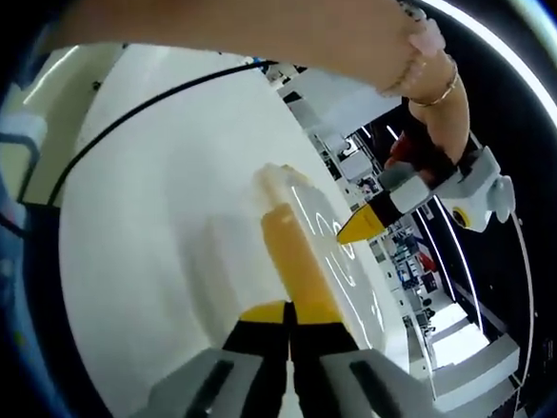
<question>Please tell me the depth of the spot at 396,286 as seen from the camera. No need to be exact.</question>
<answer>I'd estimate 82in.</answer>
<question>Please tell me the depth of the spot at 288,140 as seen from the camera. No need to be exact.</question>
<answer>I'd estimate 28in.</answer>
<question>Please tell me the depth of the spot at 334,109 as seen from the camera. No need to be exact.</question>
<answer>I'd estimate 107in.</answer>
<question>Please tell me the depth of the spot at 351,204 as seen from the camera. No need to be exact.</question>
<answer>I'd estimate 98in.</answer>
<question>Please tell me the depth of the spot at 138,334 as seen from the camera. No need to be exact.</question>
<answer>I'd estimate 3in.</answer>
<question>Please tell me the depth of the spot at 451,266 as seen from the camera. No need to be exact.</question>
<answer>I'd estimate 137in.</answer>
